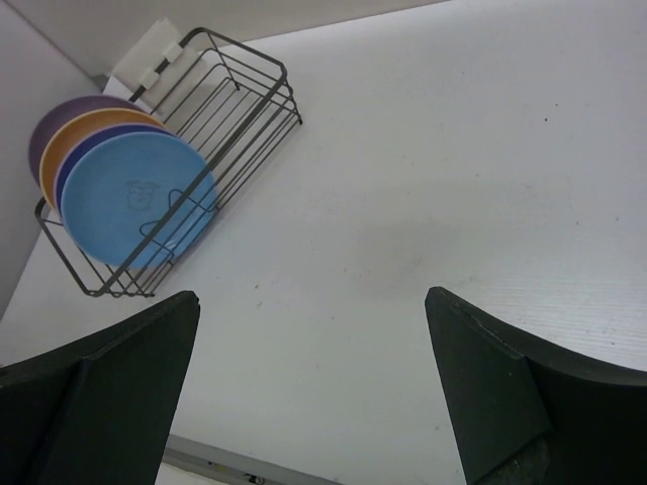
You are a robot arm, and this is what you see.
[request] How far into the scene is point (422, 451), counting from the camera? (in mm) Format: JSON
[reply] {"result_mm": 405}
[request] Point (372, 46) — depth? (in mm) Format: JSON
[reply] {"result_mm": 638}
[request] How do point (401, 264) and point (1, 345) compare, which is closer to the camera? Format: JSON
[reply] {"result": "point (401, 264)"}
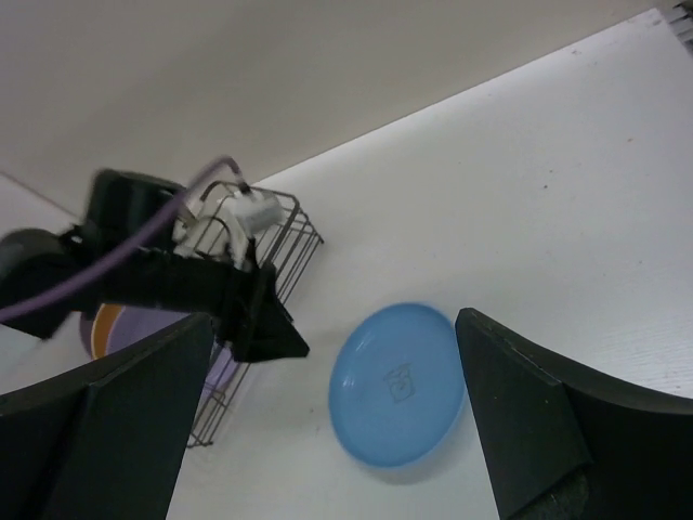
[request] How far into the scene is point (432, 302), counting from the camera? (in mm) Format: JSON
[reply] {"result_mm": 558}
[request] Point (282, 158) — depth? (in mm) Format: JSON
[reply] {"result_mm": 839}
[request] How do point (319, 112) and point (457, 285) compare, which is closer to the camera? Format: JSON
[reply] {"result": "point (457, 285)"}
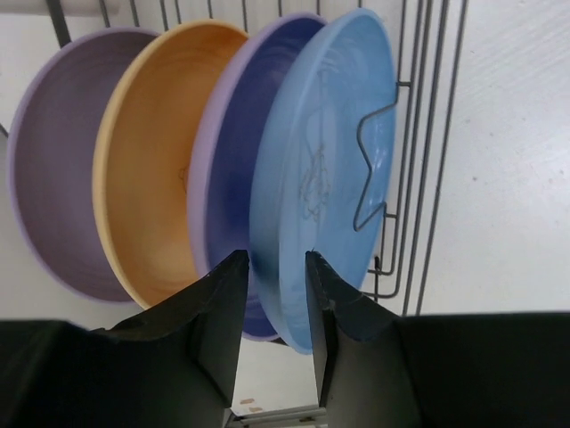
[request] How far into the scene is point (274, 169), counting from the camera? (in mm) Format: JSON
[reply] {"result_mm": 135}
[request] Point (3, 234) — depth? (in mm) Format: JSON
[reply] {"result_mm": 490}
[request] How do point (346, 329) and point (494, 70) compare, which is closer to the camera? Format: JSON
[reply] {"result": "point (346, 329)"}
